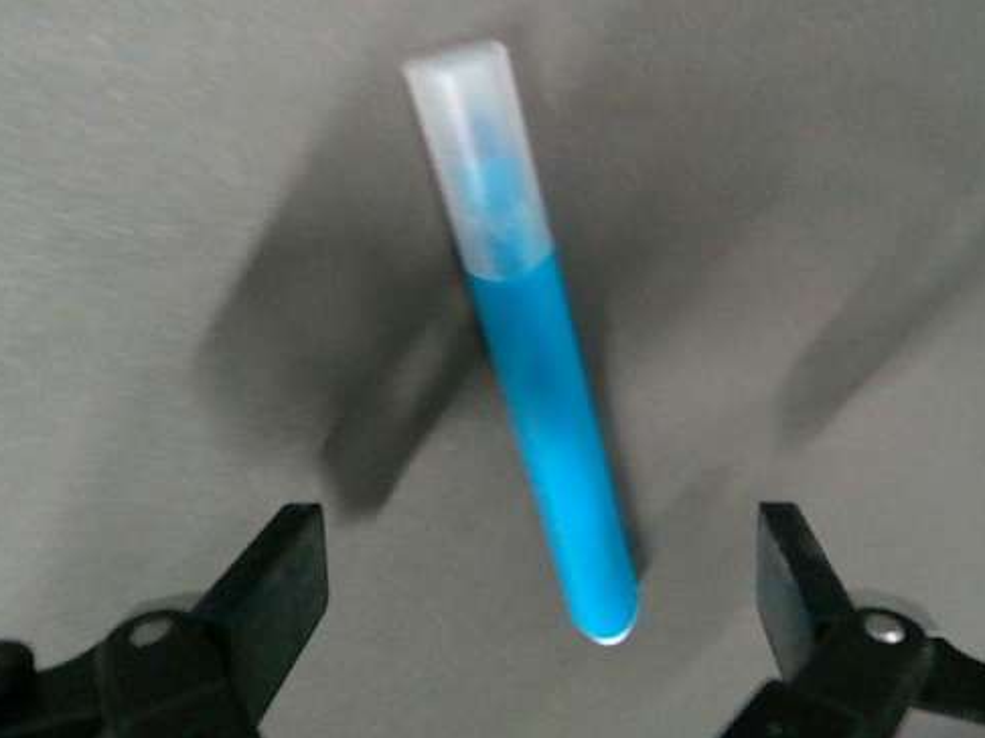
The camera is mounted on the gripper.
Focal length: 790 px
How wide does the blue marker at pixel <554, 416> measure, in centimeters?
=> 1.6 centimeters.
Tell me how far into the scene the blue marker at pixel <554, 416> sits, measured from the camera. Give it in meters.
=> 0.147 meters.
